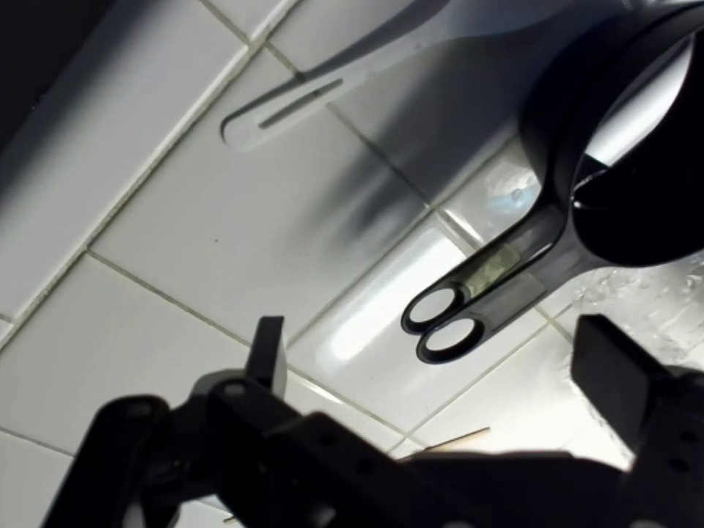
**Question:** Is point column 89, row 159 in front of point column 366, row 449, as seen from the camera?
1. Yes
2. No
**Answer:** 2

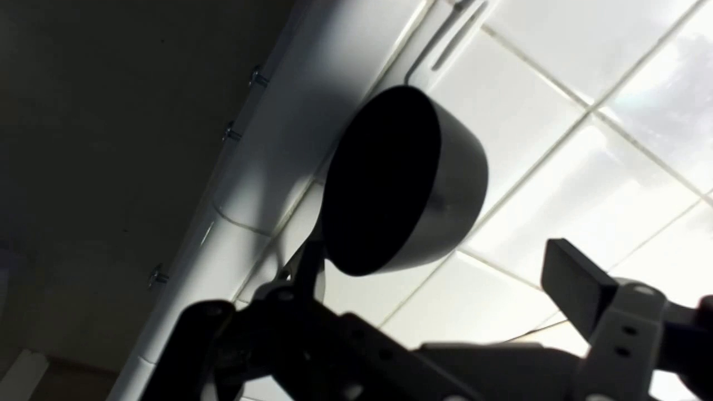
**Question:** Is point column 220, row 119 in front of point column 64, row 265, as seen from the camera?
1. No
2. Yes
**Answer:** 2

